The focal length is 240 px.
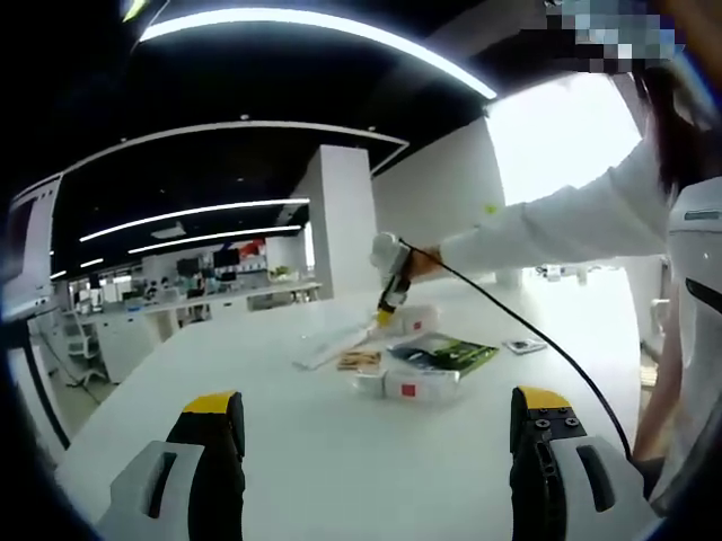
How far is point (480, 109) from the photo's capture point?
186.0 centimetres

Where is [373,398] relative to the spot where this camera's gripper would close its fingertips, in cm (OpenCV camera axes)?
(0.7, 8.2, 12.3)

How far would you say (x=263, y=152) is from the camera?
275.3 centimetres

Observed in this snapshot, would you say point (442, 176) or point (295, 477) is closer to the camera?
point (295, 477)

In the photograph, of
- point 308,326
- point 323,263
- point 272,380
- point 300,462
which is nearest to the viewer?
point 300,462

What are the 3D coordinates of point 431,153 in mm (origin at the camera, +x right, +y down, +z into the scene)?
(739, -1533, 2524)

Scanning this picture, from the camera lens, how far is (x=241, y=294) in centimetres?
216.3

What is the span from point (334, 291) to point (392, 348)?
245.4 centimetres

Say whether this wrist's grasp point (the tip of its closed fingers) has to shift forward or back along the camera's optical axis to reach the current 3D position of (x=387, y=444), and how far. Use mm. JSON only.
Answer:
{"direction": "forward", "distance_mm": 44}

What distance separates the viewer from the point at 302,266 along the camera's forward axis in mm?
4361

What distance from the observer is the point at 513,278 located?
2.954 ft

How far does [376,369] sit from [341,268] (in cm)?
255.5

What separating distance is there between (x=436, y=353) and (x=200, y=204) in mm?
4936

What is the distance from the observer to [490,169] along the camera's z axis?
198.6cm

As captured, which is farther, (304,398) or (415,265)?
(415,265)

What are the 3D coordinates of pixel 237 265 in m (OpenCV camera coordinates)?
(-2.509, -0.296, 4.027)

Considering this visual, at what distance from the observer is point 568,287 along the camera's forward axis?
2.131 ft

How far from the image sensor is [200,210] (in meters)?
3.515

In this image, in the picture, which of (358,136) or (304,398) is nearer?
(304,398)

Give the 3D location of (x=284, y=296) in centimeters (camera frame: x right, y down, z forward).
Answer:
(-132.1, 24.7, 354.1)

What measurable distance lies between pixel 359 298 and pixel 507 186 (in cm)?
194.6

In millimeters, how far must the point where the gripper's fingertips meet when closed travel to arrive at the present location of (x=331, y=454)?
104

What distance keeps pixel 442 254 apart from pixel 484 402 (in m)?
0.294

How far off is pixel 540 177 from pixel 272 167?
11.645 feet

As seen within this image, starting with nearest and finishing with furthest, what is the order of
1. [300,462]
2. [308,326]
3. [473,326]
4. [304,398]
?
1. [300,462]
2. [304,398]
3. [473,326]
4. [308,326]

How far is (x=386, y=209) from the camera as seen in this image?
333.6cm

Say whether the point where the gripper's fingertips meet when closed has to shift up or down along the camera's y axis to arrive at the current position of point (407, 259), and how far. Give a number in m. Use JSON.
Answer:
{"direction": "up", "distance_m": 0.094}
